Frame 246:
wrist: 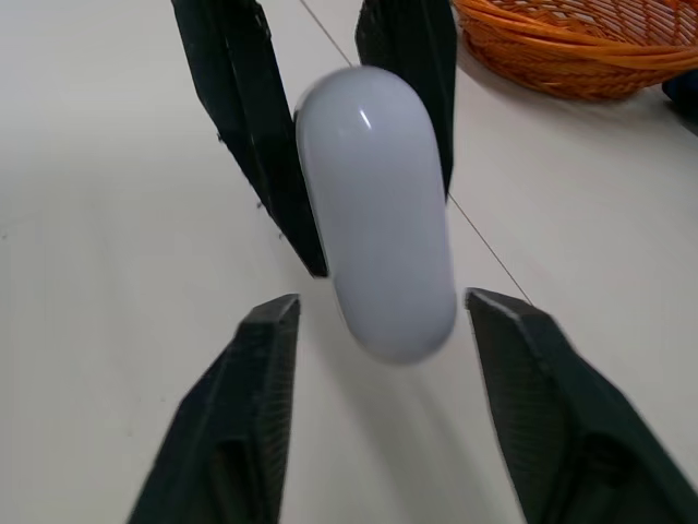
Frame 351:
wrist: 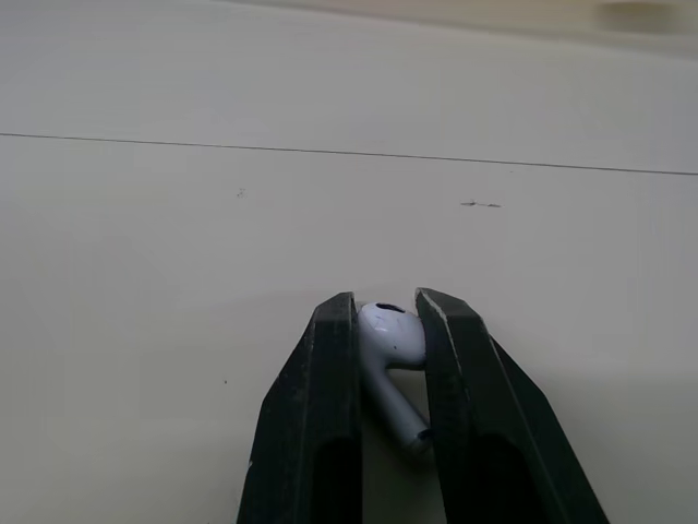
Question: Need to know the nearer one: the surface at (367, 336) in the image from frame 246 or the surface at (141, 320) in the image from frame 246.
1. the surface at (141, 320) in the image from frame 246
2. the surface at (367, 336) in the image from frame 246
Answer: 2

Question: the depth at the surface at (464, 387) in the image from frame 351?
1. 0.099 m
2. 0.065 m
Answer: 2

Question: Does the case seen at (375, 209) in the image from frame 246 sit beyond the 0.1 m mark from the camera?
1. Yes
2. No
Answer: 2

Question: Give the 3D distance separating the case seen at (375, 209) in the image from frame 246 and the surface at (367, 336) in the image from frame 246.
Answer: 0.027 m

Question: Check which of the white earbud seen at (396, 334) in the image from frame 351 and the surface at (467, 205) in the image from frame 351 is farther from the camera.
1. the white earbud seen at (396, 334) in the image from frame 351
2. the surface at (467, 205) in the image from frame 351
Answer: 2

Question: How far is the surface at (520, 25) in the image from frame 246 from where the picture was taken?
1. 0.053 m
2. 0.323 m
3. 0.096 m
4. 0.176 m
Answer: 2

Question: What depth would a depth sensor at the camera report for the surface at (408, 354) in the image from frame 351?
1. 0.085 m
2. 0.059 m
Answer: 1

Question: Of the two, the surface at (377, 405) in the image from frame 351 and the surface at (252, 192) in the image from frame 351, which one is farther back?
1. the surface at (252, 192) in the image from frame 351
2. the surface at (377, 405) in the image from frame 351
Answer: 1

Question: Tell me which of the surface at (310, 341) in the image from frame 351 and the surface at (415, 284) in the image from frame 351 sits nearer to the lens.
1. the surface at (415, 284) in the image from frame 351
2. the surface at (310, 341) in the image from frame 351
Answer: 2

